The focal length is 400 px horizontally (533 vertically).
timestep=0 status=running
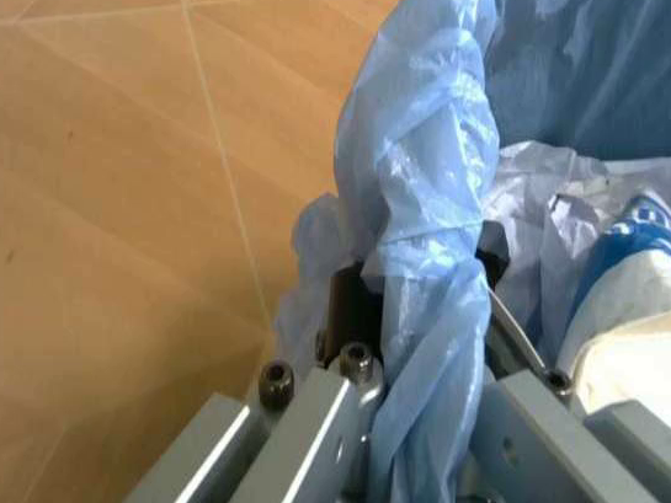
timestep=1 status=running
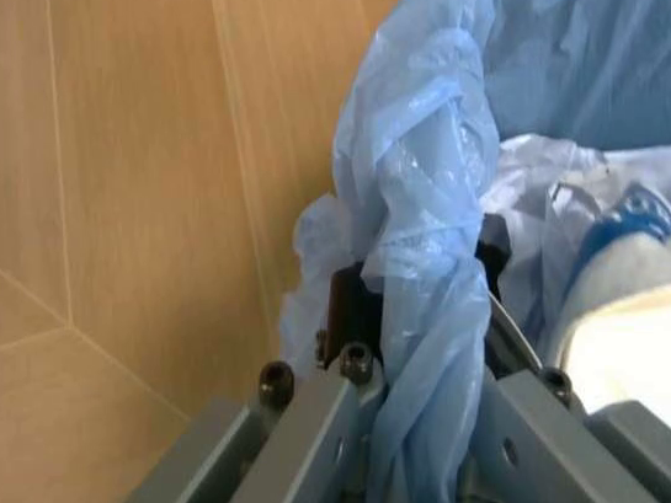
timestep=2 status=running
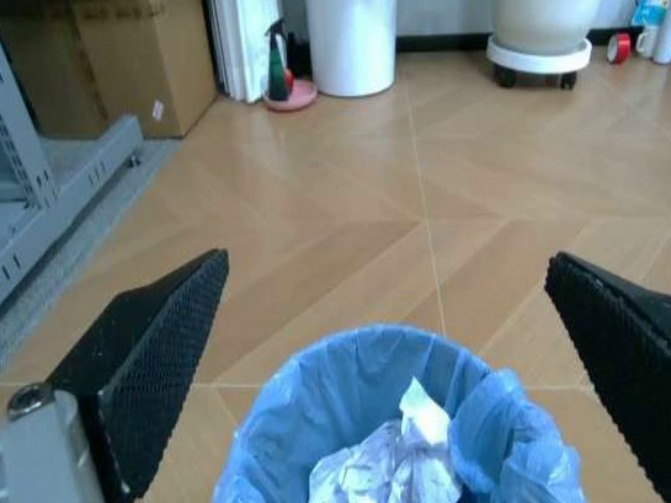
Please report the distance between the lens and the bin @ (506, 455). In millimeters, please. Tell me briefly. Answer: Roughly 308 mm from the viewpoint.
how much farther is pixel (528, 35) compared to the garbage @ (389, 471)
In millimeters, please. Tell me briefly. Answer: Close to 1084 mm.
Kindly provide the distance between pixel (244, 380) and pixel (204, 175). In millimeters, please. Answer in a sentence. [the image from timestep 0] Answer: That's roughly 205 mm.
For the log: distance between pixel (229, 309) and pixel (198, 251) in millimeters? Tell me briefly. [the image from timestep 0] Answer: roughly 66 mm
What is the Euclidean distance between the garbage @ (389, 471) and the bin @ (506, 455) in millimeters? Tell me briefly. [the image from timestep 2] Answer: approx 118 mm
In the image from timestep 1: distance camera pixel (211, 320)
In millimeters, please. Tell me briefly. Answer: Roughly 328 mm from the viewpoint.
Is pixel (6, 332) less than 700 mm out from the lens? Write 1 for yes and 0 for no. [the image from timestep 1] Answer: 1
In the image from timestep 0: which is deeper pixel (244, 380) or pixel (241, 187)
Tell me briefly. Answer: Probably pixel (241, 187).
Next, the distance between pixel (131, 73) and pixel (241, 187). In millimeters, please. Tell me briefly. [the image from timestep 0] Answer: Somewhere around 193 mm.
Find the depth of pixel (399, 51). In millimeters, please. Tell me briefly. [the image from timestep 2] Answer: 2016 mm or so.
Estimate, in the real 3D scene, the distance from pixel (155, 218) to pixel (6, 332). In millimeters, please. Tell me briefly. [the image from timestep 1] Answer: Estimated: 122 mm.
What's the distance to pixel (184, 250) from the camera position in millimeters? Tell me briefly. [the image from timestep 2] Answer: 976 mm, roughly.
